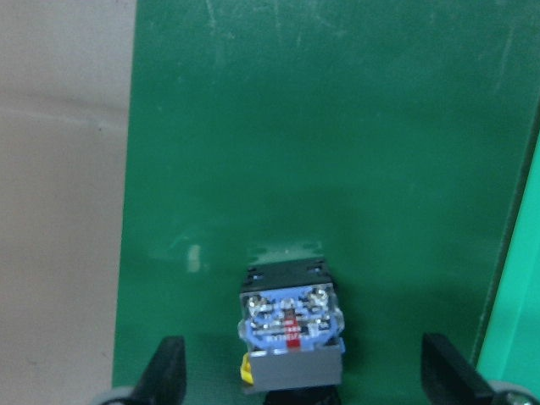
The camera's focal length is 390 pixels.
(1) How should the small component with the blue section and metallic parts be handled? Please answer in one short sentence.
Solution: Grasp it gently by its sides and avoid pressing on the exposed metallic parts.
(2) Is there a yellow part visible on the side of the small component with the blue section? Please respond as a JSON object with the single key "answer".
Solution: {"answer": "yes"}
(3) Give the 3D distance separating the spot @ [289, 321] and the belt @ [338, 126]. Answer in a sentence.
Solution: That's roughly 7.4 cm.
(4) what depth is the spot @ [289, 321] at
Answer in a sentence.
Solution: Its depth is about 14.2 cm.
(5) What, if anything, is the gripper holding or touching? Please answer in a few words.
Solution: Nothing, as far as is visible.
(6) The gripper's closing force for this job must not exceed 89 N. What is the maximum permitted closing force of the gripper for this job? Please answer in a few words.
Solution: 89 N
